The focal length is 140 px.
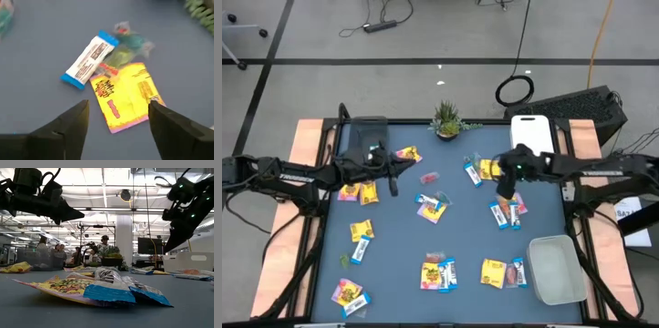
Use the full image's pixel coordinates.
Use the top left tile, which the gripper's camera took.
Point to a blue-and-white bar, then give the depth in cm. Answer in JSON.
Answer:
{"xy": [90, 57], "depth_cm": 19.4}

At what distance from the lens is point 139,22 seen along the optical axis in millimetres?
240

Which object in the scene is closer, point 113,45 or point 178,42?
point 113,45

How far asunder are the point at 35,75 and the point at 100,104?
0.312 feet

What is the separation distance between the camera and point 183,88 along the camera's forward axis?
20.4cm

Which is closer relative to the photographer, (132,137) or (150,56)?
(132,137)

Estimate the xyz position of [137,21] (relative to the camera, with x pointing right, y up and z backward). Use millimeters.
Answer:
(50, 98, -241)

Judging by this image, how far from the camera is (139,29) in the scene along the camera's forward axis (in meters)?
0.235

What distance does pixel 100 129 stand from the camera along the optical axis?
0.173 m

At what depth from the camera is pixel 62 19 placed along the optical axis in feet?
0.744

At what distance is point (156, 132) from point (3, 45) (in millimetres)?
223

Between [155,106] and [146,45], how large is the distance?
15.3 cm

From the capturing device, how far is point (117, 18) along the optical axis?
238mm

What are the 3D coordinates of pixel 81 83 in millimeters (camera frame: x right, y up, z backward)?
(-32, -4, -182)

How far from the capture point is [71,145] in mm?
65

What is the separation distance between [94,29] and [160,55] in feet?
0.360

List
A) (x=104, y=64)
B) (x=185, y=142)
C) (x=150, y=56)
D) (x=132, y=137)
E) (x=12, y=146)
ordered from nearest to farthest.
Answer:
1. (x=12, y=146)
2. (x=185, y=142)
3. (x=132, y=137)
4. (x=104, y=64)
5. (x=150, y=56)

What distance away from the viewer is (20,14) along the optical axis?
222 millimetres
